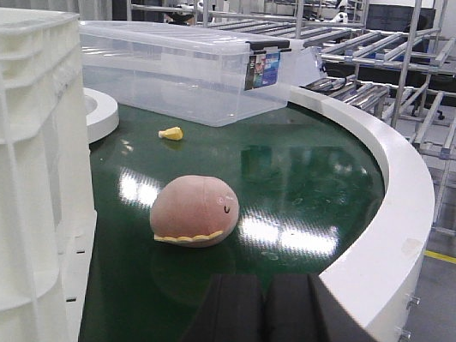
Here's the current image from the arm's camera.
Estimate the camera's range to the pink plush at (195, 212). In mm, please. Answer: 424 mm
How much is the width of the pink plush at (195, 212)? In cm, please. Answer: 8.9 cm
